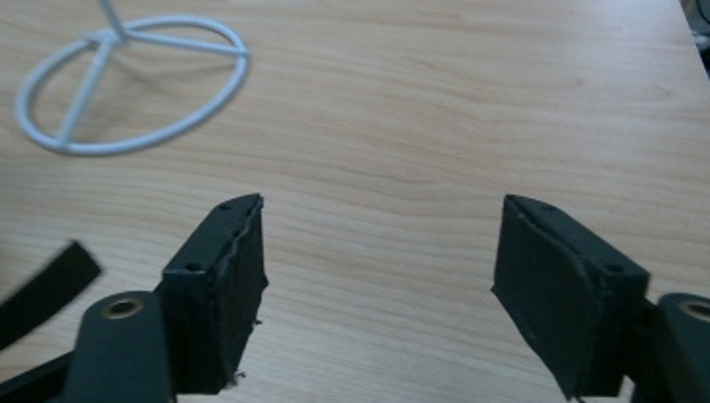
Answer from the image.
Q1. Looking at this photo, what's the depth of point (360, 240), in cm?
A1. 17.6 cm.

Q2. Find the depth of point (451, 166). Report lengths in cm.
A2. 20.0 cm.

Q3. How far apart are point (240, 118) and point (648, 20) in real space, point to point, in cm?
A3. 25.8 cm.

Q4. Distance between point (451, 166) and point (516, 136) please
Report lengths in cm.
A4. 3.8 cm.

Q5. please estimate depth for point (250, 364)
Report lengths in cm.
A5. 14.6 cm.

Q6. What's the spatial distance between point (360, 240) and point (457, 201), in cm?
A6. 4.6 cm.

Q7. How far away does point (457, 201) sit from the point where this was shot, in cm?
A7. 18.6 cm.

Q8. Range to point (240, 118), in cm?
A8. 22.9 cm.

